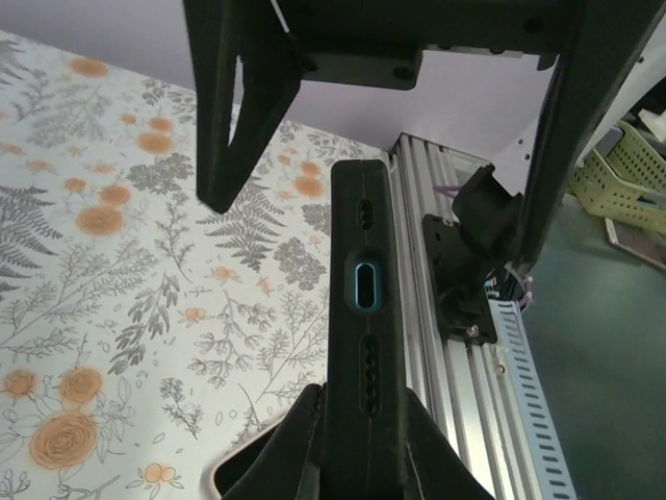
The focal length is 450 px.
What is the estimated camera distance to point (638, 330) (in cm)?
61.5

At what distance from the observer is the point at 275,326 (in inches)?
17.20

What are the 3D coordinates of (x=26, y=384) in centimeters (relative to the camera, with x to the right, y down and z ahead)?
(-22.3, 9.8, 33.6)

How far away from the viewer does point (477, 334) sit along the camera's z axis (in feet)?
1.636

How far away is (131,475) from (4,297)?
18.2 centimetres

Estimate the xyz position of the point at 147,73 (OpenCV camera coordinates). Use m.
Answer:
(-0.287, -0.274, 0.707)

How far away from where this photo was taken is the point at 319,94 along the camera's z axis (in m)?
0.730

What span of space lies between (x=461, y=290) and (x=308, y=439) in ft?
1.572

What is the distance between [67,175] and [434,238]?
433 mm

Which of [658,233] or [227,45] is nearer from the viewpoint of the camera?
[227,45]

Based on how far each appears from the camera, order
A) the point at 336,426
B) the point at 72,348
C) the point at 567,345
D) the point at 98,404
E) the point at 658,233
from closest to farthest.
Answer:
the point at 336,426
the point at 98,404
the point at 72,348
the point at 567,345
the point at 658,233

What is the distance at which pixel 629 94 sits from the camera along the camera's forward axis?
14.41 inches

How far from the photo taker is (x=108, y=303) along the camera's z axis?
0.399m

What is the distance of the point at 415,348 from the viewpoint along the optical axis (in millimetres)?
476

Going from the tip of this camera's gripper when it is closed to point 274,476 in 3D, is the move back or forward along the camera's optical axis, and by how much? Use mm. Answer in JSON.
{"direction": "back", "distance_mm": 35}

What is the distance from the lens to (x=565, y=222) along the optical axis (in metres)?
0.748

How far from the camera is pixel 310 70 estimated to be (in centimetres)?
18.8

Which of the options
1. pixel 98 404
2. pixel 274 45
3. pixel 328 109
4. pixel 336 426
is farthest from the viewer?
pixel 328 109

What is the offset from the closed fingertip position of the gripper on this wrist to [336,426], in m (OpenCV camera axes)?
(-0.005, -0.008, -0.029)

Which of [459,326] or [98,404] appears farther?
[459,326]

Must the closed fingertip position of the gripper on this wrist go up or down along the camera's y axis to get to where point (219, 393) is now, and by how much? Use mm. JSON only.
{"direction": "down", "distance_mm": 84}

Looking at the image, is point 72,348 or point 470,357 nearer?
point 72,348

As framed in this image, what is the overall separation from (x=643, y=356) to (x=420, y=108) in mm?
492

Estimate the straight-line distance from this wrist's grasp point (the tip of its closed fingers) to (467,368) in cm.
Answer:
41.3

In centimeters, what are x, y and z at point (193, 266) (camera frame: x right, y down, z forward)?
(-13.9, 1.6, 45.4)

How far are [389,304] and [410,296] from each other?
45.9cm

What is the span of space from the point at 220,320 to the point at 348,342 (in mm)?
370
